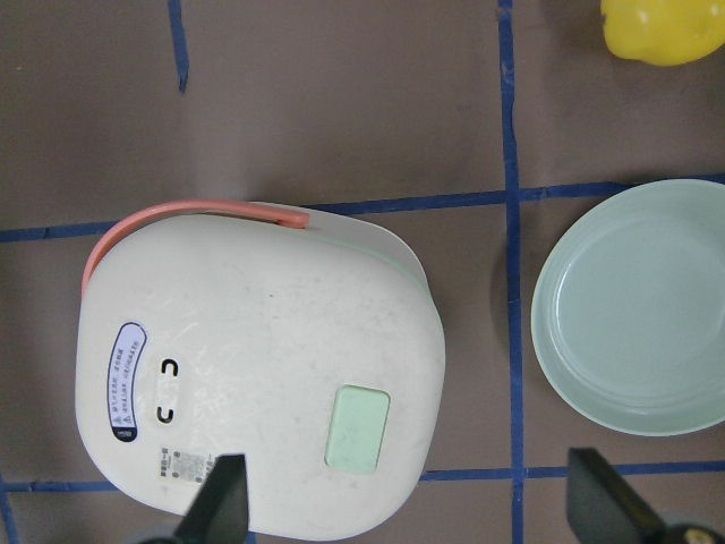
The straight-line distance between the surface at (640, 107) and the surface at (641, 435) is 26.5cm.
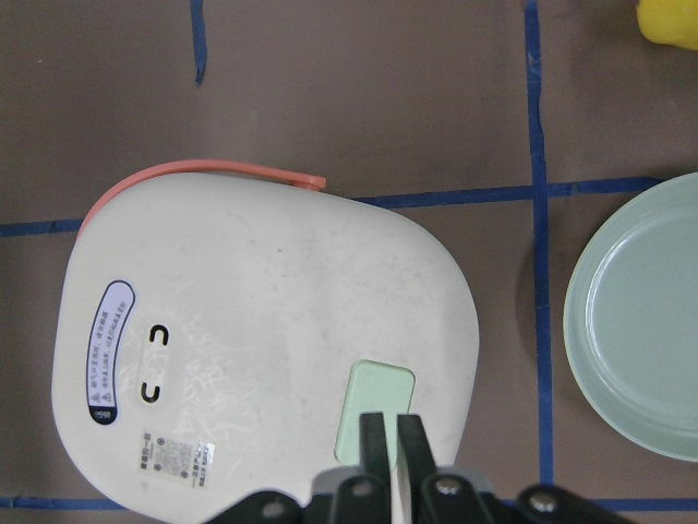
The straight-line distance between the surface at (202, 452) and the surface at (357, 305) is 9.0cm.
